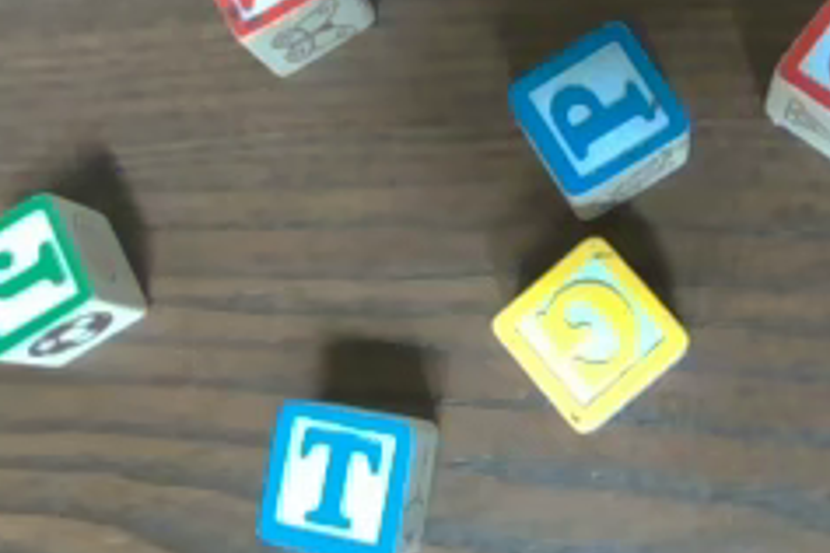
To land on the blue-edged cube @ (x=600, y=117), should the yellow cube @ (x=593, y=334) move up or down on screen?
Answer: Up.
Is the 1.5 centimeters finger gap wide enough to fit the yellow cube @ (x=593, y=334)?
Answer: No.
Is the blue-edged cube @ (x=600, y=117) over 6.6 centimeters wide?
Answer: No.
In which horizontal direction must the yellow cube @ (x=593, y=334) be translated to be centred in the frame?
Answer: Left.
